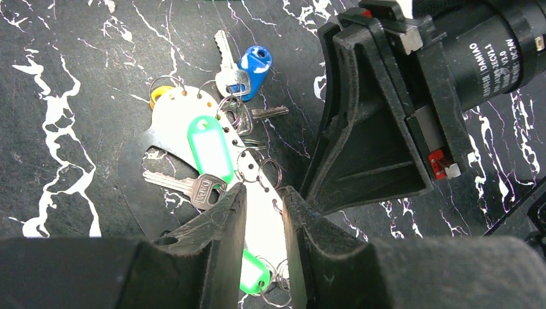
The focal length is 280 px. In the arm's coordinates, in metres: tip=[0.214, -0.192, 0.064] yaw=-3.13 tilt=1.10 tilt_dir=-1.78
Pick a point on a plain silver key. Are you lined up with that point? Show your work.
Plain silver key: at (196, 188)
Where the gripper would land if lowered straight down: (236, 194)
Error right in the picture ≈ -0.029 m
Error up in the picture ≈ 0.003 m
Picture right, in the arm's axes = (cos(yaw), sin(yaw)) = (cos(-3.13), sin(-3.13)) = (-1.000, -0.012)
Picture up, in the arm's axes = (-sin(yaw), cos(yaw)) = (0.012, -1.000)
Move = error right × picture right + error up × picture up = -0.029 × (-1.000, -0.012) + 0.003 × (0.012, -1.000) = (0.029, -0.003) m
New position = tip + move = (0.214, -0.192) + (0.029, -0.003) = (0.243, -0.195) m
Length of the move = √(0.029² + (-0.003)²) = 0.029 m
Lined up (within 0.02 m)? 0.029 ≥ 0.02, so no
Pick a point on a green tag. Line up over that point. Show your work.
Green tag: at (205, 131)
Where the gripper would land if lowered straight down: (236, 194)
Error right in the picture ≈ -0.027 m
Error up in the picture ≈ 0.038 m
Picture right, in the arm's axes = (cos(yaw), sin(yaw)) = (cos(-3.13), sin(-3.13)) = (-1.000, -0.012)
Picture up, in the arm's axes = (-sin(yaw), cos(yaw)) = (0.012, -1.000)
Move = error right × picture right + error up × picture up = -0.027 × (-1.000, -0.012) + 0.038 × (0.012, -1.000) = (0.027, -0.038) m
New position = tip + move = (0.214, -0.192) + (0.027, -0.038) = (0.241, -0.230) m
Length of the move = √(0.027² + (-0.038)²) = 0.047 m
Lined up before moving (within 0.02 m)? 0.047 ≥ 0.02, so no
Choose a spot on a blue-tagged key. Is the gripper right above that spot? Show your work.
Blue-tagged key: at (256, 60)
Where the gripper would land if lowered straight down: (236, 194)
Error right in the picture ≈ 0.009 m
Error up in the picture ≈ 0.097 m
Picture right, in the arm's axes = (cos(yaw), sin(yaw)) = (cos(-3.13), sin(-3.13)) = (-1.000, -0.012)
Picture up, in the arm's axes = (-sin(yaw), cos(yaw)) = (0.012, -1.000)
Move = error right × picture right + error up × picture up = 0.009 × (-1.000, -0.012) + 0.097 × (0.012, -1.000) = (-0.008, -0.097) m
New position = tip + move = (0.214, -0.192) + (-0.008, -0.097) = (0.206, -0.289) m
Length of the move = √((-0.008)² + (-0.097)²) = 0.097 m
Lined up (within 0.02 m)? 0.097 ≥ 0.02, so no
